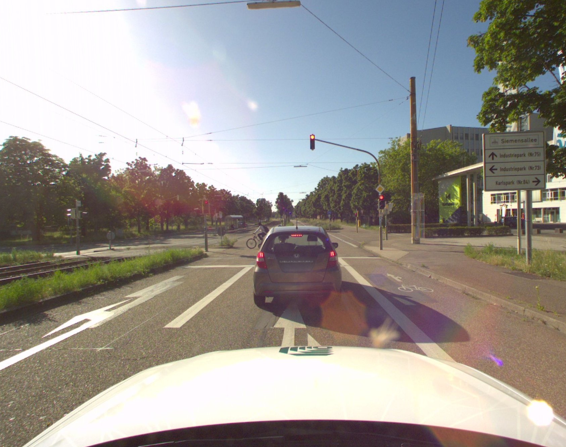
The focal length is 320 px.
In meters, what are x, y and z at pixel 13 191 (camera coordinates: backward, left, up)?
(-37.85, 29.65, 3.45)

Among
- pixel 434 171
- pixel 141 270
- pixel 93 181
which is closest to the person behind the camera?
pixel 141 270

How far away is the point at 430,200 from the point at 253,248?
42.5 meters

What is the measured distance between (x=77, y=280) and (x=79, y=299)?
3.18 ft

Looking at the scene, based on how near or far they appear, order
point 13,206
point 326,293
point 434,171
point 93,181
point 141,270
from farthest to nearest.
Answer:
point 434,171 > point 93,181 > point 13,206 > point 141,270 > point 326,293

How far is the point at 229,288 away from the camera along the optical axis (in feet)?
26.1

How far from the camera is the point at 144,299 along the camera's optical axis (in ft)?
22.7

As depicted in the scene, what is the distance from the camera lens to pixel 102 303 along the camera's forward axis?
6682 millimetres

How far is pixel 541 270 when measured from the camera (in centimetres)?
856

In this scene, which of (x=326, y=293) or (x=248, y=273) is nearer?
(x=326, y=293)

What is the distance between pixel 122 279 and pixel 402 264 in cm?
941

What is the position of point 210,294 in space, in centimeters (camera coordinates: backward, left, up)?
(-724, 156, -154)

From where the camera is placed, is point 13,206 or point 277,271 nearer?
point 277,271

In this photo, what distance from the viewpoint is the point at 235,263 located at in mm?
13384

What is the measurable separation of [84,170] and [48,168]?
12.2 feet

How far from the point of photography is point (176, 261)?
1315 cm

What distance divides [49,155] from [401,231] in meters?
46.6

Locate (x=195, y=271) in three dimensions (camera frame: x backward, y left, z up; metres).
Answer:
(-10.99, 2.88, -1.59)

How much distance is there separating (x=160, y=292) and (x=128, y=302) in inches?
33.5

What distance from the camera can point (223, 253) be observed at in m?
18.0

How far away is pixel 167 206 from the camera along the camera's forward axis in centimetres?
6918

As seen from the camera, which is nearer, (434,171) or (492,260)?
(492,260)

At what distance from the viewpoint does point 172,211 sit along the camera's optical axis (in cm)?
6791
